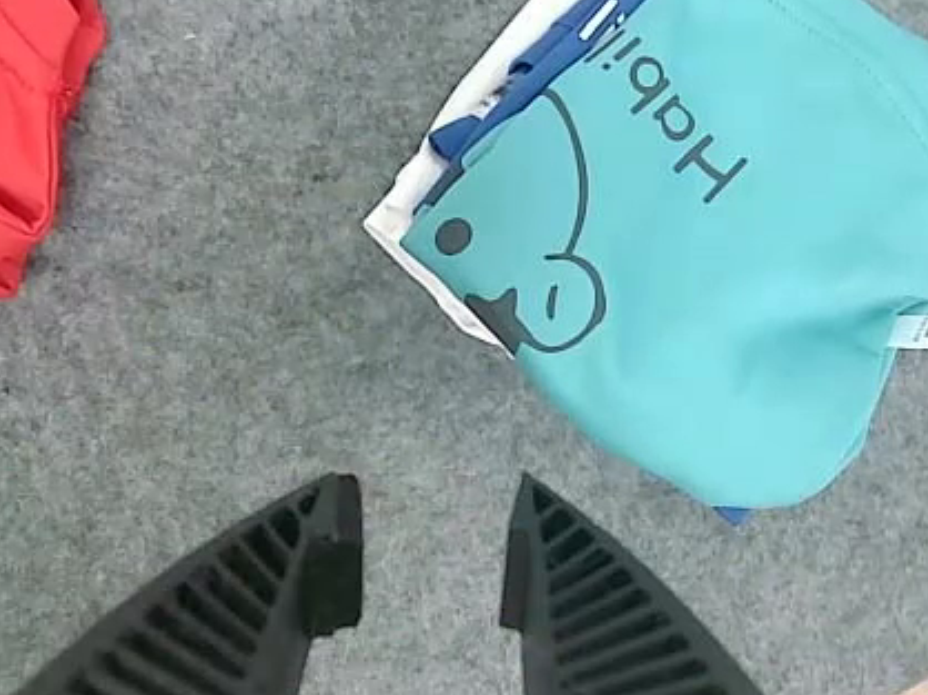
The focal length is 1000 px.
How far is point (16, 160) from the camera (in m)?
0.263
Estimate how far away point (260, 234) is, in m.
0.308
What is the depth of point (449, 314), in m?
0.324
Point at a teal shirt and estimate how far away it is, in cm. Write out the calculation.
Position in the image: (698, 236)
Edges: (573, 417), (884, 21)
Size in the image = √((884 - 573)² + (417 - 21)²) = 504 px
True size ≈ 16.0 cm
Distance from the camera = focal length · true size / size in the image = 1000 · 16.0 / 504 = 31.7 cm
